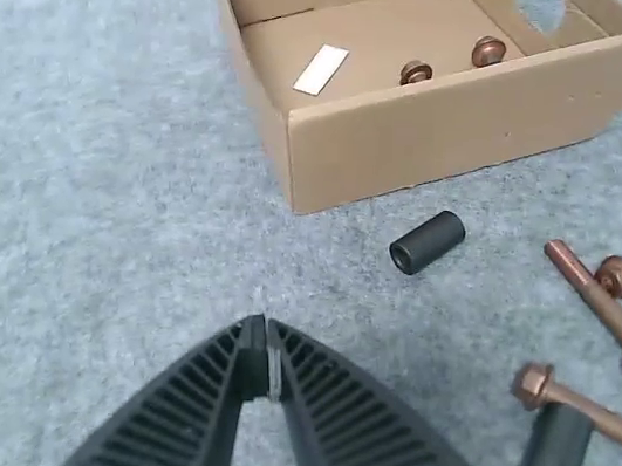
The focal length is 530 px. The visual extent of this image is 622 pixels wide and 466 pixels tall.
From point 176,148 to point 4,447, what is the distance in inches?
7.01

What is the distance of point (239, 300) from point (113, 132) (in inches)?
5.76

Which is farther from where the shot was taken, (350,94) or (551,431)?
(350,94)

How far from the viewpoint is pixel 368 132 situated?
0.248m

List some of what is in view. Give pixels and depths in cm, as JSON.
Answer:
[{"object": "box", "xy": [451, 135], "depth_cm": 26.7}]

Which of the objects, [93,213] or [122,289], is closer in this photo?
[122,289]

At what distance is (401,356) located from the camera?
235mm

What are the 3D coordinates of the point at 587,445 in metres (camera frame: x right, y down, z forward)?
(0.104, 0.080, 0.202)

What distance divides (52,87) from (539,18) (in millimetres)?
343

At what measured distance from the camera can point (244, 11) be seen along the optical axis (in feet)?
1.231

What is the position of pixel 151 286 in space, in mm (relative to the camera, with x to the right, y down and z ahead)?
(-78, 26, 258)

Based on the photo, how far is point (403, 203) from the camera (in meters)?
0.287

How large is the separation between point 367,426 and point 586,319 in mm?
194

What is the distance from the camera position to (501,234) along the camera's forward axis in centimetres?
27.4

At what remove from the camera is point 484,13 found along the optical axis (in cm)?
38.7

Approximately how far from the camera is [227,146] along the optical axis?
0.315 m

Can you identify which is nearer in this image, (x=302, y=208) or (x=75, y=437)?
(x=75, y=437)

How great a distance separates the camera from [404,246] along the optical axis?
0.249 meters
